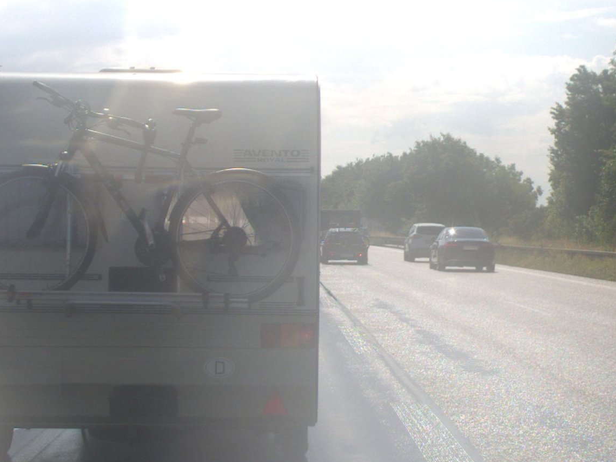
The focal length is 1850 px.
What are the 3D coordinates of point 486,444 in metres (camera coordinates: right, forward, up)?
(1.24, 12.89, -1.47)

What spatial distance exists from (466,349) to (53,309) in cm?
1300

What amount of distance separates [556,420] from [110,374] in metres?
5.40

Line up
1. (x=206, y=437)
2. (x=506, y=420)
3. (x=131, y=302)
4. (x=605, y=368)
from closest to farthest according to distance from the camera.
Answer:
(x=131, y=302) → (x=206, y=437) → (x=506, y=420) → (x=605, y=368)

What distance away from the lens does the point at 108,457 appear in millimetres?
9833

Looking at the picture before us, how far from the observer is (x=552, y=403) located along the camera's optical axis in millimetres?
15850

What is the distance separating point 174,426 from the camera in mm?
10111

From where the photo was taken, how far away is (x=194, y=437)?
1037 cm

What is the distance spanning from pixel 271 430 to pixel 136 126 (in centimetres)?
182

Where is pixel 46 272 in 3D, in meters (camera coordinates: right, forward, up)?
(-1.41, 10.02, -0.22)

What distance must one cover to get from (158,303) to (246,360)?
26.3 inches

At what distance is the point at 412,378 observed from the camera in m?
18.2

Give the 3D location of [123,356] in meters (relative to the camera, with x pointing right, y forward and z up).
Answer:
(-0.99, 9.97, -0.67)

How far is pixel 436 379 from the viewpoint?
18266 millimetres

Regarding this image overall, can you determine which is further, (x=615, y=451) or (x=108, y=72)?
(x=615, y=451)

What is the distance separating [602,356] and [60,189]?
1262 cm

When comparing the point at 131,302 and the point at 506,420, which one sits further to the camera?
the point at 506,420

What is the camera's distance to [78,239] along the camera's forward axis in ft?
32.6

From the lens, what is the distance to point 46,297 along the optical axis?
998 cm

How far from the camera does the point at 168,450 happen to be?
34.4 ft

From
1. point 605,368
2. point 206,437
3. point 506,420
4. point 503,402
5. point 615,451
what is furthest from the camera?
point 605,368

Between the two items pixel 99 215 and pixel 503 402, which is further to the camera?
pixel 503 402

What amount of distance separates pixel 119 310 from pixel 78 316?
41 centimetres
